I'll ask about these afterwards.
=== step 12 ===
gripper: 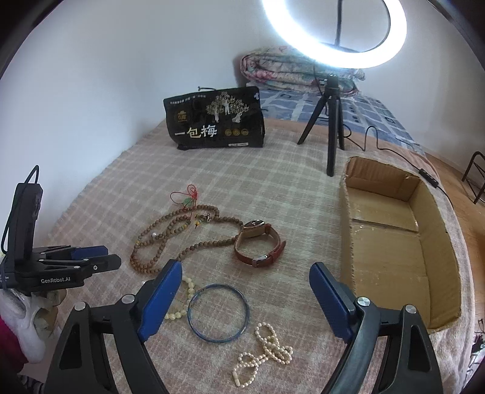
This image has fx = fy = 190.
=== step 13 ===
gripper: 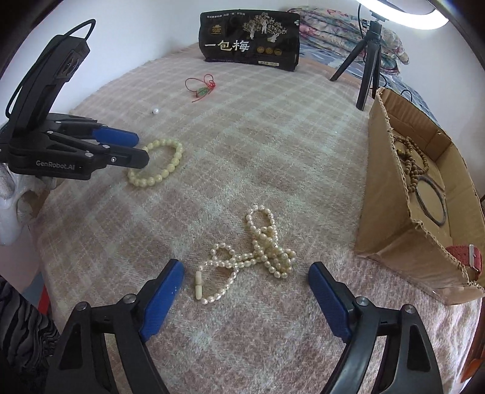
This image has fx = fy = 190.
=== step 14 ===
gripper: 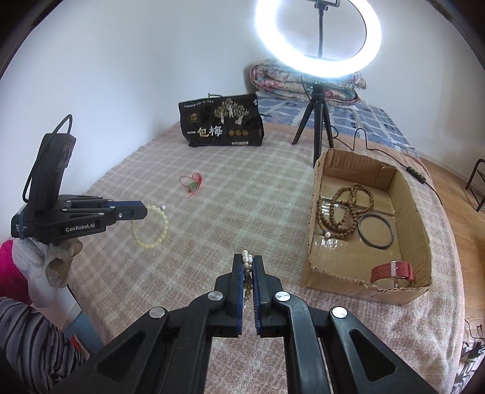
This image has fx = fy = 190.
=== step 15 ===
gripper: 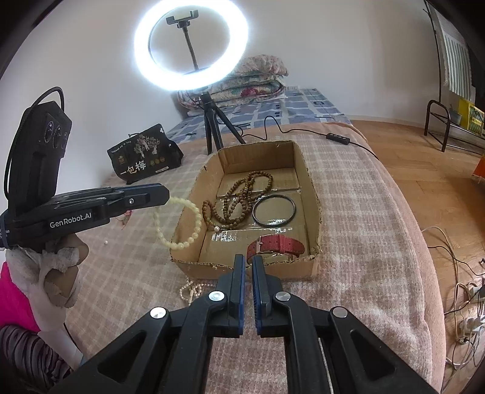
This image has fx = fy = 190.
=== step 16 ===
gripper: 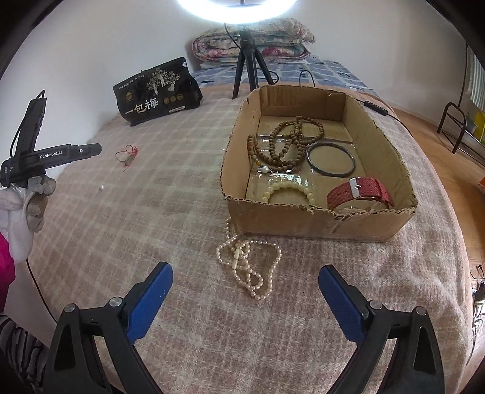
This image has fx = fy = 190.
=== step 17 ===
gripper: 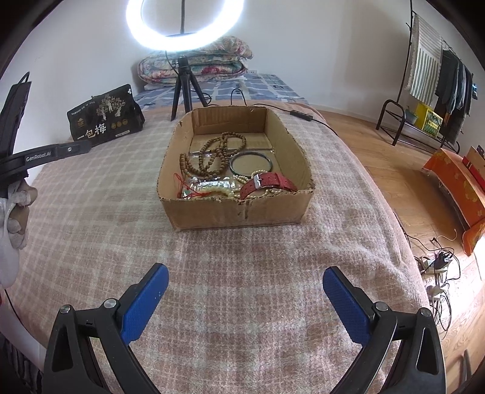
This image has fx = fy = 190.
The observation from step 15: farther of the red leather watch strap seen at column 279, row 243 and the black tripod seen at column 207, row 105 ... black tripod
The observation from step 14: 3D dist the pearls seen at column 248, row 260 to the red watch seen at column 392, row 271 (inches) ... 6.3
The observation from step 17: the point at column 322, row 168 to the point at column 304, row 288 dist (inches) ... 8.5
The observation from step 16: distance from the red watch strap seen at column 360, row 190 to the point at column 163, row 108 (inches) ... 19.1
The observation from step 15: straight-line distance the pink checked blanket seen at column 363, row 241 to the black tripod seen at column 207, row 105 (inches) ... 17.0
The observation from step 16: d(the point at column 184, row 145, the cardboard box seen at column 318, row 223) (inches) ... 10.2
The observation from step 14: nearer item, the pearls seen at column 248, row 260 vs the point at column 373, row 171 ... pearls seen at column 248, row 260
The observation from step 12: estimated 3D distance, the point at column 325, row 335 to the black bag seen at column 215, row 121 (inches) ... 17.3
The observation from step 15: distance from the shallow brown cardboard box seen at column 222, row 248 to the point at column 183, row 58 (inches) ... 64.8
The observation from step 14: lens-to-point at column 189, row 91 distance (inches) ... 27.5
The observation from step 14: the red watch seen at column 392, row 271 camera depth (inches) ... 5.6
